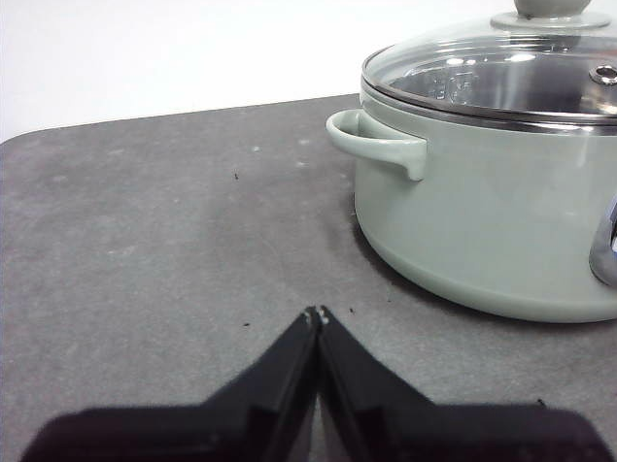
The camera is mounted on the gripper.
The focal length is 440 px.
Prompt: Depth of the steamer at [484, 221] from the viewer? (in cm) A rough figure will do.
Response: approx. 24 centimetres

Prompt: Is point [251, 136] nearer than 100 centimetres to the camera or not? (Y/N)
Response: Y

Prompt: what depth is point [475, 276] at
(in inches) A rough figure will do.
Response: approx. 10 inches

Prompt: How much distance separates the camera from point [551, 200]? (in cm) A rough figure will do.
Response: approx. 22 centimetres

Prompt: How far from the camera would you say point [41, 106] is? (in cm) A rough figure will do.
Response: approx. 69 centimetres

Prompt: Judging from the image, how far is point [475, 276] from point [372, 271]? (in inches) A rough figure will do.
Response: approx. 4 inches

